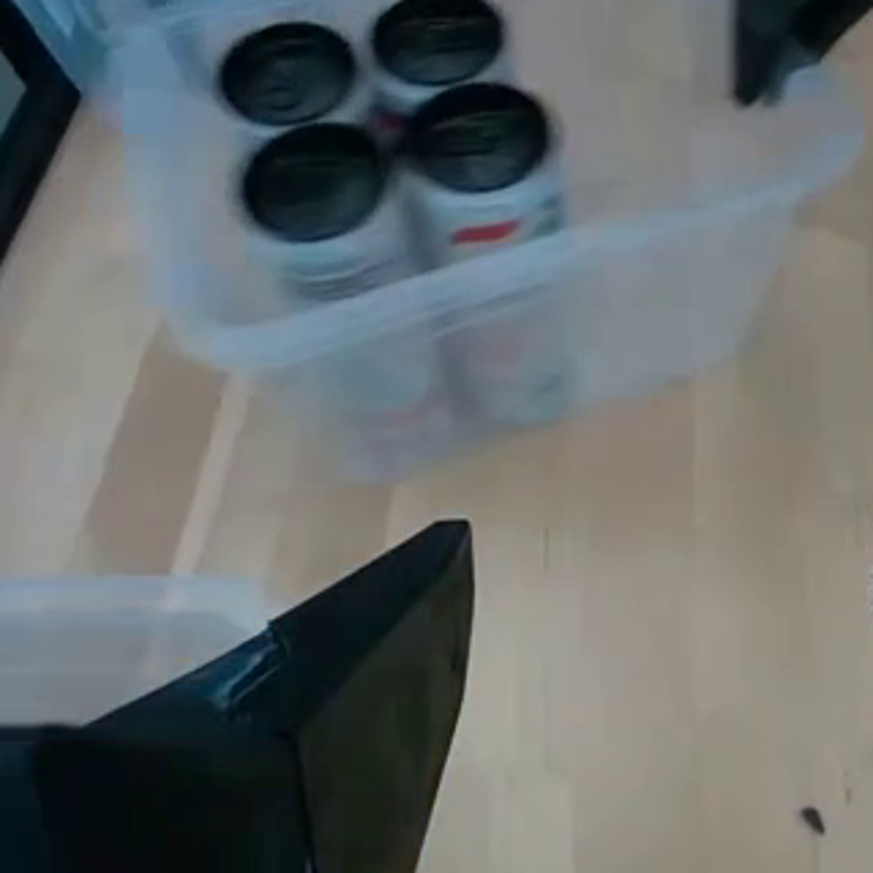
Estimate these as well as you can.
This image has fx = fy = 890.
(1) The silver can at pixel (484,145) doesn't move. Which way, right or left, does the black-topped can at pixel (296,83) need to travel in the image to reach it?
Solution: right
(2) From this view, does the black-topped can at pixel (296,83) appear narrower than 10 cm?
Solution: yep
